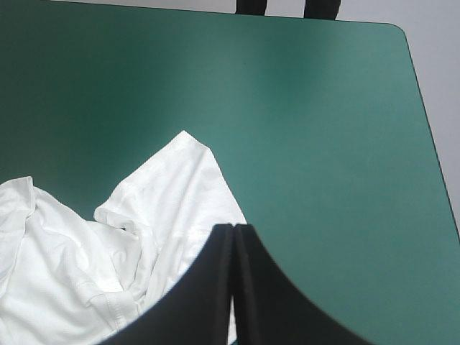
* **fingertip plane to the T-shirt at (108, 245):** 28.6 cm.
* **the T-shirt at (108, 245) lateral position vs fingertips:** Left by 15.7 cm.
